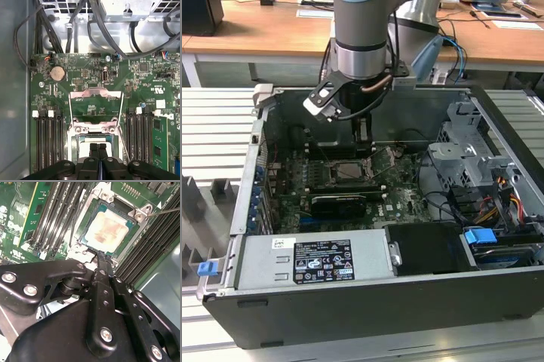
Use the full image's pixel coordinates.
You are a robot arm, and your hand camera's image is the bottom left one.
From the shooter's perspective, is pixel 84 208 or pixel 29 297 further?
pixel 84 208

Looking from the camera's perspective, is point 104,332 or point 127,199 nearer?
point 104,332

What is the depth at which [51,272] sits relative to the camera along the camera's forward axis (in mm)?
90

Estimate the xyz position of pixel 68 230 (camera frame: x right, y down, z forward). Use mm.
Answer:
(-26, -52, 186)

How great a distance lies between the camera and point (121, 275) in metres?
0.22

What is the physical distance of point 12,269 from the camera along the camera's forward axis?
0.07 metres

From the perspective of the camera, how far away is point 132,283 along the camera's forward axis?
0.739 ft

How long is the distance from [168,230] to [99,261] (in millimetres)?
101

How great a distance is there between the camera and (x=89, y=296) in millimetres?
94

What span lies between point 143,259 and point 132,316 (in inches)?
5.40

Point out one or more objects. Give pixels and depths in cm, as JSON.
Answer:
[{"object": "cpu", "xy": [107, 230], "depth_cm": 17.7}]

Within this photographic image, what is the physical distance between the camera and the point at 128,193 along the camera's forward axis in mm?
162

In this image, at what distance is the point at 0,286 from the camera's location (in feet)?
0.21

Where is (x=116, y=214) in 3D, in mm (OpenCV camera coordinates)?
(30, -65, 168)

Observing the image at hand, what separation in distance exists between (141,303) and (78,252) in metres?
0.11

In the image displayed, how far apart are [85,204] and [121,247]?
0.07 metres

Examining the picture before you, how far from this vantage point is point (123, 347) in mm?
69

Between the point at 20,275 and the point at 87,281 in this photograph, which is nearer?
the point at 20,275
